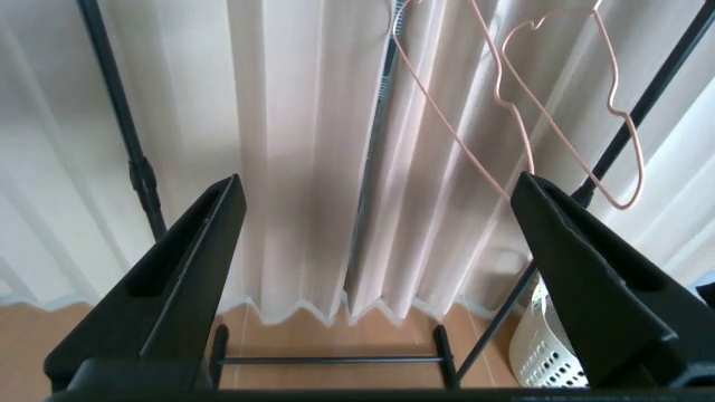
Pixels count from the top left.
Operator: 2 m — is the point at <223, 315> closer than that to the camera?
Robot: yes
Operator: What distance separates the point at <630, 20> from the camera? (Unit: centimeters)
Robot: 72.2 cm from the camera.
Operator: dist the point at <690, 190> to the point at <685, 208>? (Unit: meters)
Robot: Somewhere around 0.081 m.
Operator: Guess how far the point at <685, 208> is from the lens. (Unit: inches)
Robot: Close to 42.4 in.
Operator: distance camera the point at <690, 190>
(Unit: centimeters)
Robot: About 102.4 cm.
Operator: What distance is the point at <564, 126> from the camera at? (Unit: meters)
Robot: It's roughly 0.891 m from the lens.
